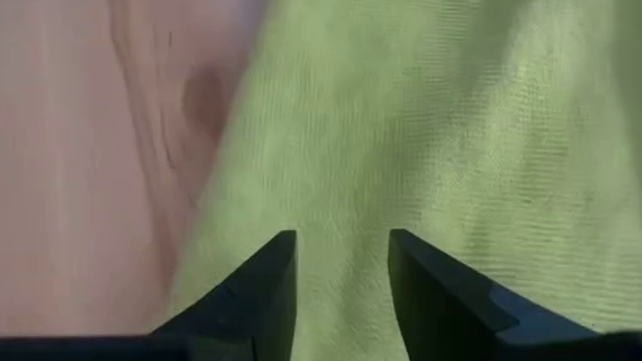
In this image, the depth of the cloth seen at 471,135 is roughly 5.8 inches.
Point 213,32 is at a depth of 6.9 inches.
Seen from the camera, point 247,22 lies at a depth of 6.9 inches.
